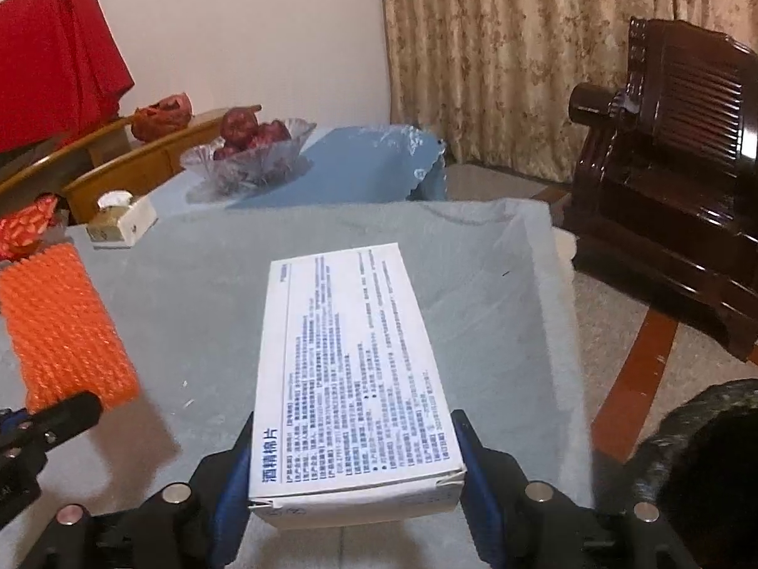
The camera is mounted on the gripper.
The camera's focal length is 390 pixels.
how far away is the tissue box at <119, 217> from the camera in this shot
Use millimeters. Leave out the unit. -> 527
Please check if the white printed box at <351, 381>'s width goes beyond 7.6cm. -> no
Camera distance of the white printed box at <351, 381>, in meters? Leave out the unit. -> 0.108
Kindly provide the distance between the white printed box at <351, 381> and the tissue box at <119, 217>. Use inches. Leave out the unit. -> 23.6
